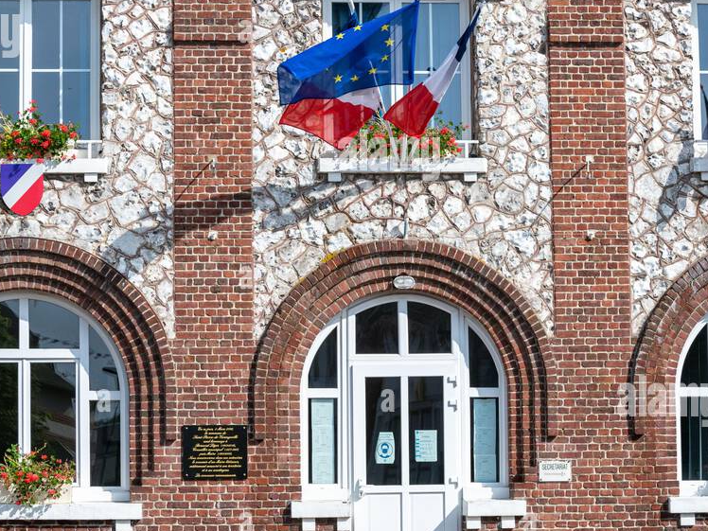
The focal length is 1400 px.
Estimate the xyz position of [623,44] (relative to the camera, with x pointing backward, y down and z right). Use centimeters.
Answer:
(-1427, -227, 277)

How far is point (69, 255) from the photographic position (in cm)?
1381

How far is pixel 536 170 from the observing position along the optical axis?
46.6 feet

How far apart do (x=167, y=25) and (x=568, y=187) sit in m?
4.38

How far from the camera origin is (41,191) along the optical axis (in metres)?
13.8

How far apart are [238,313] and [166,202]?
4.34ft

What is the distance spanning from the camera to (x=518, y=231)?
14.1m

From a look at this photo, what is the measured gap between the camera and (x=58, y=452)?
13983 mm

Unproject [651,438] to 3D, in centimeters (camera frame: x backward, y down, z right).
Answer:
(-1407, 173, 298)

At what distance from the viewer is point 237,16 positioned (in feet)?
46.3

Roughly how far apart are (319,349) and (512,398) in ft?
6.55

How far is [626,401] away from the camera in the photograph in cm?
1403

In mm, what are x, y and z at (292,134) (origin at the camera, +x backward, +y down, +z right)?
(-14107, -1316, -625)

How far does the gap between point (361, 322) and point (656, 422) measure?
3122 millimetres

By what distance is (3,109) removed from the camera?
1411 centimetres

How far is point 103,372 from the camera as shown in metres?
14.1

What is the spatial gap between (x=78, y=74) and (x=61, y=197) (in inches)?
51.6

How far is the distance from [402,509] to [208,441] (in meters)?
2.05
